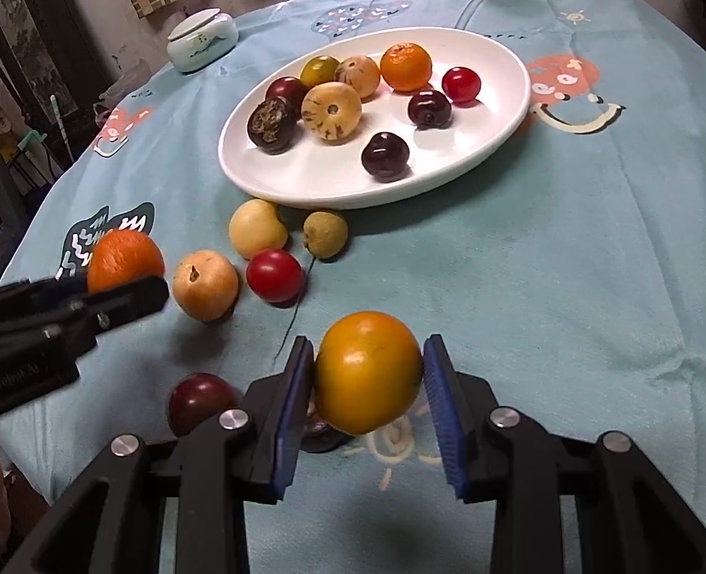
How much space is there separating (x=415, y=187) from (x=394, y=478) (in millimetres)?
150

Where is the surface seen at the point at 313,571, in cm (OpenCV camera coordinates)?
(-1.8, 12.4, 13.1)

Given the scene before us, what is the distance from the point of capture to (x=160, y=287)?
0.520 ft

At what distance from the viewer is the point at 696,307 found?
13.4cm

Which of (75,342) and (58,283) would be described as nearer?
(75,342)

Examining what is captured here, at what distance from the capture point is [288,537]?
0.470ft

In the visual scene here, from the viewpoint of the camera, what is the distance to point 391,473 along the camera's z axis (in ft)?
0.496

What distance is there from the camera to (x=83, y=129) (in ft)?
4.347

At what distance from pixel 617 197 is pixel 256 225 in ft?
0.737

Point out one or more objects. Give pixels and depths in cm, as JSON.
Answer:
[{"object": "white oval plate", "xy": [313, 174], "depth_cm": 27.0}, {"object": "mandarin", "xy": [122, 259], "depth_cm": 15.2}, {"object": "dark red plum", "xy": [200, 399], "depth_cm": 16.8}, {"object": "smooth yellow-orange fruit", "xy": [369, 377], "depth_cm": 11.0}, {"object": "red tomato", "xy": [275, 274], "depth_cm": 20.6}, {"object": "peach-coloured fruit", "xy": [204, 293], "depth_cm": 21.4}]

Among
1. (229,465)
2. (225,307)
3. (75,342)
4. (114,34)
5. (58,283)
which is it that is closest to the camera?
(229,465)

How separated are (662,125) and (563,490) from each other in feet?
0.926

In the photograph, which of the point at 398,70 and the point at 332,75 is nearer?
the point at 398,70

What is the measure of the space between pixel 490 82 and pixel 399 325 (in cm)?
25.2

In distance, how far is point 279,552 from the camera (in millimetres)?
139

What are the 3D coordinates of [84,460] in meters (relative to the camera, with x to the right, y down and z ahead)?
(-0.178, 0.120, 0.187)

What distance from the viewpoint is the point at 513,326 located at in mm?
172

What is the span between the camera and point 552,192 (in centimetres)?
20.5
